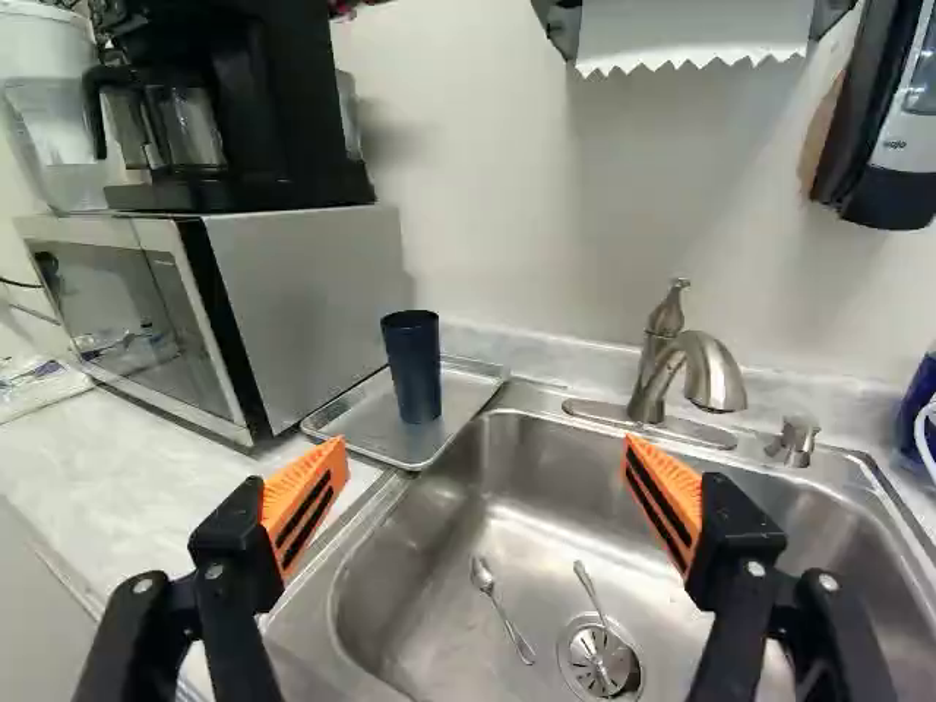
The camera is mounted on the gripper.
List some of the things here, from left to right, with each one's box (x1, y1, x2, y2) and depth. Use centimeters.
- silver microwave: [16, 205, 411, 446], 41.7 cm
- black coffee maker: [83, 0, 374, 214], 45.0 cm
- stainless steel sink: [266, 382, 936, 702], 44.6 cm
- metal tray: [300, 355, 507, 472], 57.9 cm
- dark blue cup: [380, 310, 442, 424], 50.0 cm
- metal spoon: [471, 556, 535, 665], 55.1 cm
- metal sink strainer: [557, 614, 644, 702], 46.7 cm
- white paper towel: [576, 0, 813, 76], 32.9 cm
- silver faucet: [627, 278, 747, 424], 31.6 cm
- soap dispenser: [633, 276, 690, 421], 48.5 cm

